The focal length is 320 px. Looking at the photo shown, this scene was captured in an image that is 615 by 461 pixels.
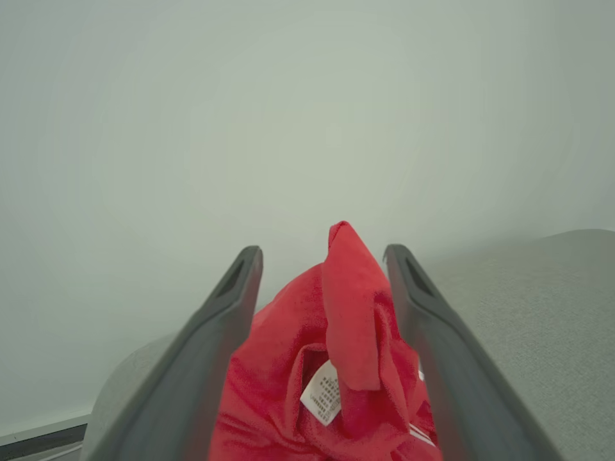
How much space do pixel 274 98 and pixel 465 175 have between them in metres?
0.356

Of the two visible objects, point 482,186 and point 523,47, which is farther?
point 482,186

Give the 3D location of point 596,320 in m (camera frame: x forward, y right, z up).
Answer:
(0.371, 0.355, -0.111)

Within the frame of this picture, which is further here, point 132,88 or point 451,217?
point 451,217

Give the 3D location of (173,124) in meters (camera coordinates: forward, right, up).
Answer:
(0.366, -0.155, 0.123)

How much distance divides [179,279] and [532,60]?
2.080ft

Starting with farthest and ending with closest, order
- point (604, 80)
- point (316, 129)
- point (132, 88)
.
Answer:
point (604, 80)
point (316, 129)
point (132, 88)

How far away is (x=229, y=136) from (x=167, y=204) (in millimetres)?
117

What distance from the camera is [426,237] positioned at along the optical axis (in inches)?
22.78

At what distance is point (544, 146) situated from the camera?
0.572 m

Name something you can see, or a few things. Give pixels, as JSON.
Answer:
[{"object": "white label", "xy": [321, 392]}]

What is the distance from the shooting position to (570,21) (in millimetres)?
467

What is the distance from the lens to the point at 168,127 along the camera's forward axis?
1.198 feet

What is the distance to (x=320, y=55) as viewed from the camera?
1.238 feet

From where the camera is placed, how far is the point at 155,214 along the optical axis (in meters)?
0.403

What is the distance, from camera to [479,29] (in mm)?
425

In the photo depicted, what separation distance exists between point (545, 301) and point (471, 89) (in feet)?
1.052

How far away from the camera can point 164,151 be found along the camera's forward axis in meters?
0.375
